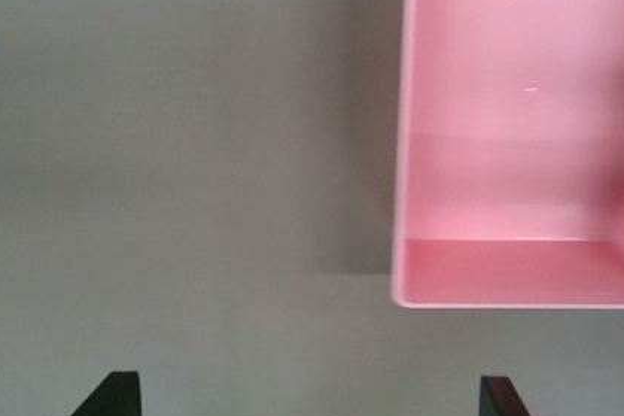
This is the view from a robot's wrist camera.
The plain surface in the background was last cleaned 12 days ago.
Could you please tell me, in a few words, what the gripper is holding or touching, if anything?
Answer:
Nothing that can be seen.
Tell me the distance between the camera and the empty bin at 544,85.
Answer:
roughly 51.2 centimeters
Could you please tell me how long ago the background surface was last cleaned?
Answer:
It was last cleaned 12 days ago.
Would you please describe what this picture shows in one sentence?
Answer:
A pink, open container that looks empty is partly in view at the upper right against a plain grey surface, with two dark gripper fingertips at the bottom edge.
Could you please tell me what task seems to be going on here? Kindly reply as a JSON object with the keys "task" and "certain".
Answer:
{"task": "unclear; possibly moving something into or out of the pink container", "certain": false}
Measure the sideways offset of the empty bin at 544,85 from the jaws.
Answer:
right 18.4 centimeters
